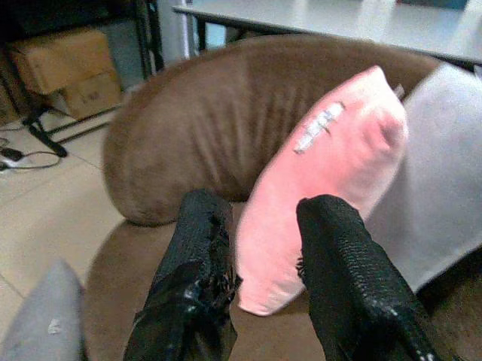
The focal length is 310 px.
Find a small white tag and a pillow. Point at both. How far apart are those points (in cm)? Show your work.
Small white tag: at (318, 124), depth: about 41.3 cm
Pillow: at (343, 150), depth: about 34.3 cm
Gap across the image: about 4.3 cm
Depth gap = 41.3 - 34.3 = 7.0 cm
Straight-line distance = sqrt(gap across the image^2 + depth gap^2) = sqrt(4.3^2 + 7.0^2) = 8.2 cm
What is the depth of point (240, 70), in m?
0.662
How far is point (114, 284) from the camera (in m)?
0.560
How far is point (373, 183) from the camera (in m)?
0.333
